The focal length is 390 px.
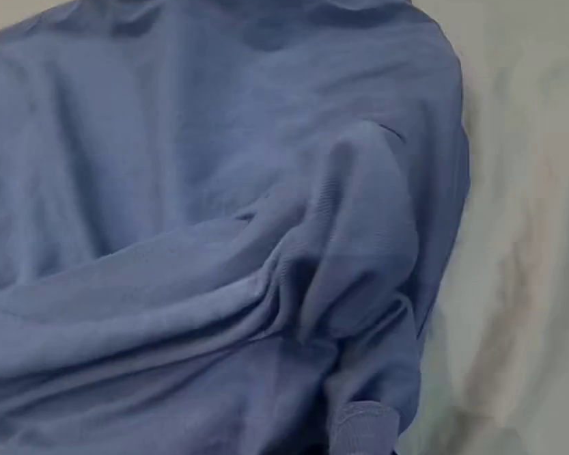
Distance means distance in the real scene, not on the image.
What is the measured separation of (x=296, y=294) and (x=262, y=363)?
25 mm

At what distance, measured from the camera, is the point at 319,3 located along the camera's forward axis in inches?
7.97

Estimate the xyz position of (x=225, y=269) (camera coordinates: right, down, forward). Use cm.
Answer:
(-2.0, 1.3, 12.7)

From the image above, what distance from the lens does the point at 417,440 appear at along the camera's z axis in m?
0.105

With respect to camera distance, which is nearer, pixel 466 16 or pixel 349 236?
pixel 349 236

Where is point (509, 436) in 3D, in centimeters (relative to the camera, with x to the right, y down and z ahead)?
(7.4, 6.9, 10.1)

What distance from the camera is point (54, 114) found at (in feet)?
0.632

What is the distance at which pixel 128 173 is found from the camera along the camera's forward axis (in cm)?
16.5

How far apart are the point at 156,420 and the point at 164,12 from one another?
22.0cm

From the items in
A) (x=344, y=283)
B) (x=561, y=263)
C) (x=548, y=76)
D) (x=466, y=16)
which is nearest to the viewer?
(x=344, y=283)

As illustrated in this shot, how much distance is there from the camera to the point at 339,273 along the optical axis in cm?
11.0

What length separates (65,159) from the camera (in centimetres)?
17.4

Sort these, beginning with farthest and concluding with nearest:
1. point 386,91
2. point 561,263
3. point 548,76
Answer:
point 548,76
point 386,91
point 561,263

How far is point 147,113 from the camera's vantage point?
180 millimetres

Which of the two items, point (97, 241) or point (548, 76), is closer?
point (97, 241)

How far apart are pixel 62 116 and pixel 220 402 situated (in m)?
0.174

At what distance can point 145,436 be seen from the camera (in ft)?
0.368

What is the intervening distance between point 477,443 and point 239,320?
89 mm

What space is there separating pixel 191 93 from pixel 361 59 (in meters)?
0.083

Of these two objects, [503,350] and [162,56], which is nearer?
[503,350]

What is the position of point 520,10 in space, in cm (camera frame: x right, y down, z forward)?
(17.3, -18.0, 23.8)

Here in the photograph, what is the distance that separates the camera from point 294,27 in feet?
0.669
